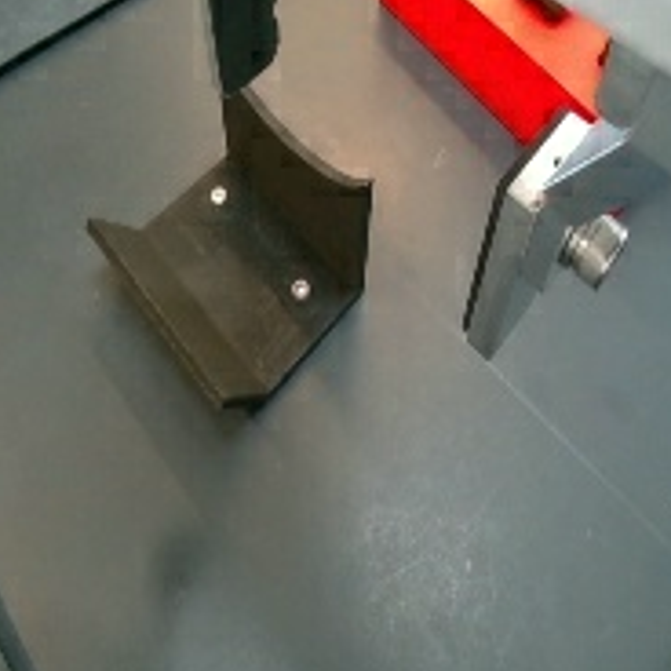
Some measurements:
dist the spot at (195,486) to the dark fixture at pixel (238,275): 10 cm
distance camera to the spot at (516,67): 38 cm
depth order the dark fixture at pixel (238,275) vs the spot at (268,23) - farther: The dark fixture at pixel (238,275)
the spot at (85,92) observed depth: 41 cm
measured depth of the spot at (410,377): 32 cm
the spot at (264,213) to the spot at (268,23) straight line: 20 cm
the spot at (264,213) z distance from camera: 36 cm
